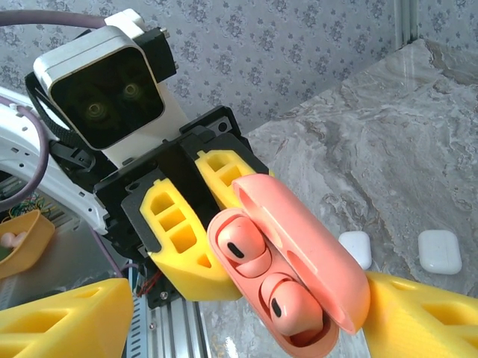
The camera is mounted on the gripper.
In which vertical direction, as seen in the image, should the gripper move to get closer to the case seen at (306,253)? up
If the goal is to move the gripper away from the earbud seen at (296,312), is the correct sideways direction left or right? left
Gripper needs clearance from the case seen at (306,253). Right or left? left
Looking at the frame, which way is the earbud seen at (296,312) from the case seen at (306,253), up or down? down
